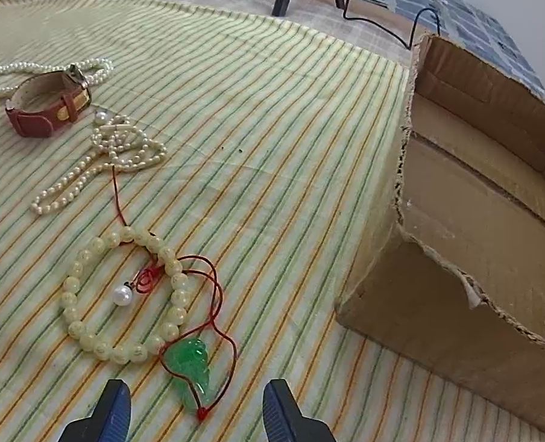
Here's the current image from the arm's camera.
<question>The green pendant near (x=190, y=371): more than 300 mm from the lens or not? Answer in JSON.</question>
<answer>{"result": false}</answer>
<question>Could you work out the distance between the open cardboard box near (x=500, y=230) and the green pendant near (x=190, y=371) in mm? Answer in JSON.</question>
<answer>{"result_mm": 211}</answer>
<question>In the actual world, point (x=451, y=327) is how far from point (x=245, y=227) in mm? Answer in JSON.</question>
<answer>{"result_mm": 102}</answer>
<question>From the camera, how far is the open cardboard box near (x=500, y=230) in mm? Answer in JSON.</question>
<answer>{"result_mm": 215}</answer>
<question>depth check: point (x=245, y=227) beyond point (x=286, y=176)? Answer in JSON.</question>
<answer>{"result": false}</answer>
